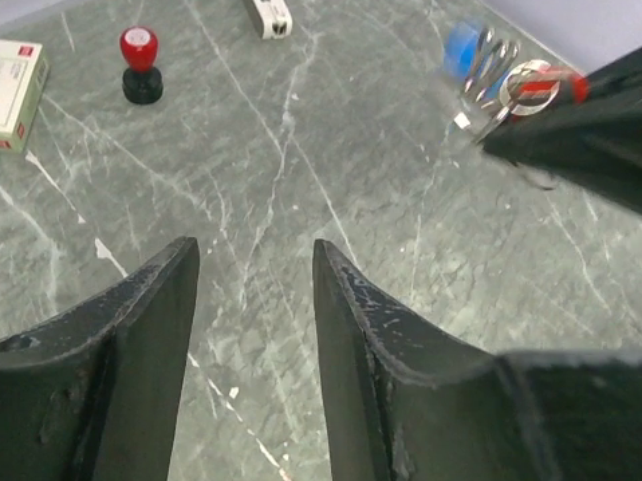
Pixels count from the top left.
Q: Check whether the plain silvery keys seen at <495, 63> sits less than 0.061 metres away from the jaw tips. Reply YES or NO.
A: NO
